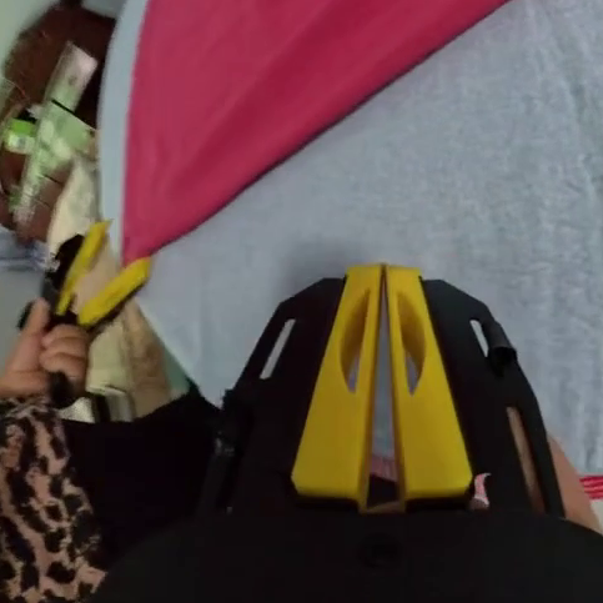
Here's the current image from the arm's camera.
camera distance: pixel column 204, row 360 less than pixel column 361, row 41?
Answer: nope
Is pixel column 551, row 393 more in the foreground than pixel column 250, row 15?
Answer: yep
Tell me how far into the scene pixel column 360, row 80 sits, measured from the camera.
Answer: 0.222 m
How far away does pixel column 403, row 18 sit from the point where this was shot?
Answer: 0.189 m
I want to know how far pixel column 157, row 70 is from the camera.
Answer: 0.453 m
